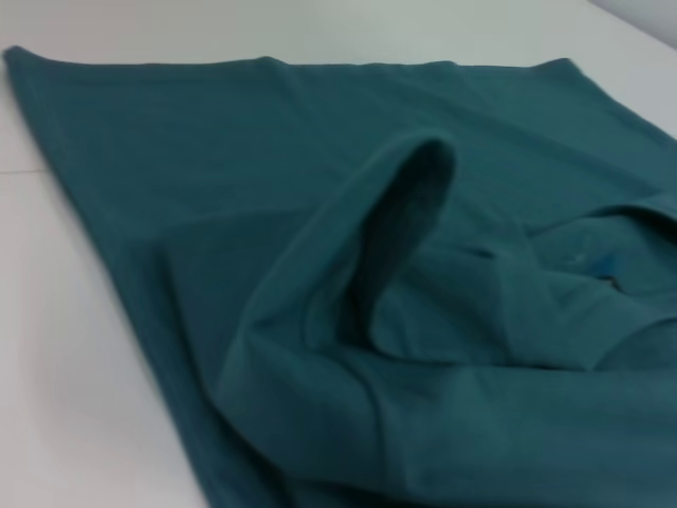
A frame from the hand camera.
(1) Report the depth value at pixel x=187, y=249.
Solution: 30.3 centimetres, roughly.
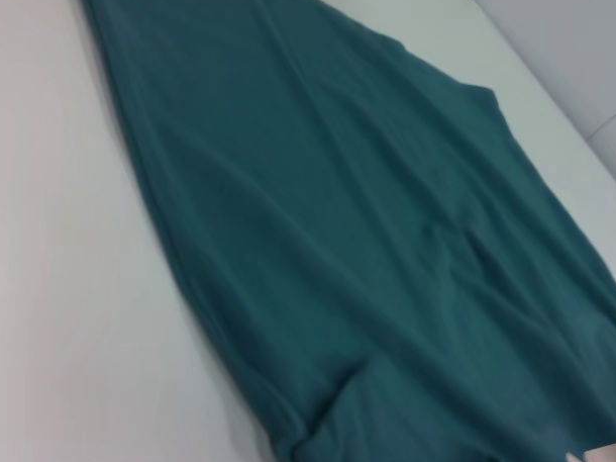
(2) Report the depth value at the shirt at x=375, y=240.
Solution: 36.5 centimetres, roughly.
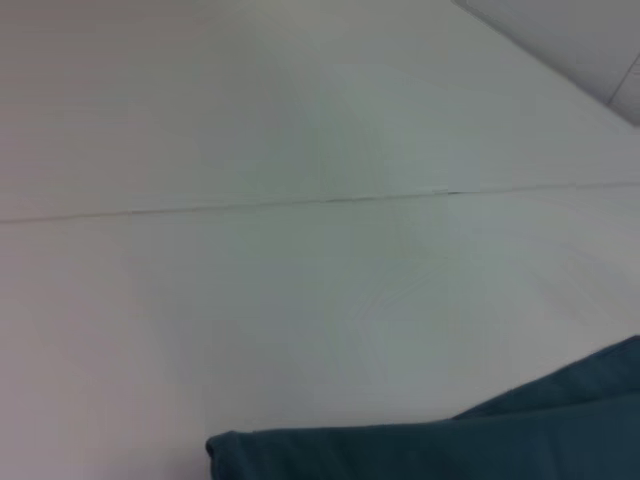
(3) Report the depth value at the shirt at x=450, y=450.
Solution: 29.1 centimetres, roughly.
